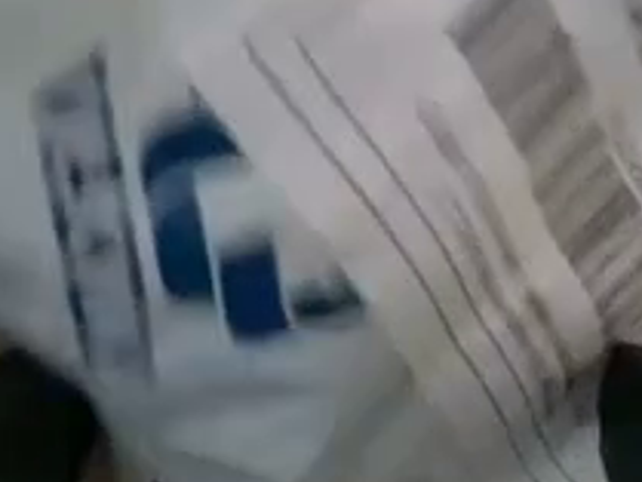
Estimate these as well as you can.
Q1. what depth is the surface at (x=204, y=419) at
a) 9 cm
b) 18 cm
A1. a

Q2. Does the surface at (x=520, y=415) fall at a range of less than 21 cm from the camera?
a) No
b) Yes
A2. b

Q3. does the surface at (x=502, y=320) sit closer to the lens than the surface at (x=66, y=241) does
a) No
b) Yes
A3. a

Q4. Tell me the distance between the camera and the surface at (x=456, y=198).
a) 17 cm
b) 31 cm
c) 56 cm
d) 9 cm
A4. d

Q5. The surface at (x=397, y=376) — depth?
a) 5 cm
b) 27 cm
c) 9 cm
d) 16 cm
A5. c

Q6. How far is the surface at (x=231, y=419) from the surface at (x=456, y=198)? Use cm. Round it.
A6. 3 cm.

Q7. Work out how far the surface at (x=231, y=419) is from the camera's viewpoint.
a) 9 cm
b) 22 cm
c) 14 cm
A7. a

Q8. How far is it from the surface at (x=66, y=241) over to the surface at (x=502, y=320)?
a) 3 cm
b) 10 cm
c) 7 cm
d) 4 cm
A8. d

